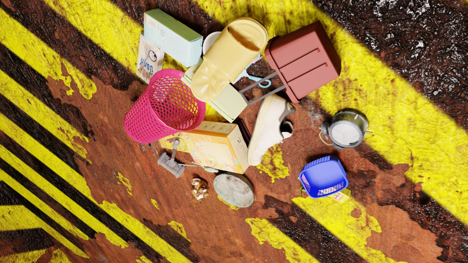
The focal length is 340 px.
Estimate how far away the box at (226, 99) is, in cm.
92.7
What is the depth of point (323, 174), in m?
0.885
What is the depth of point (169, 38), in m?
0.838
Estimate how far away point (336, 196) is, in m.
0.961
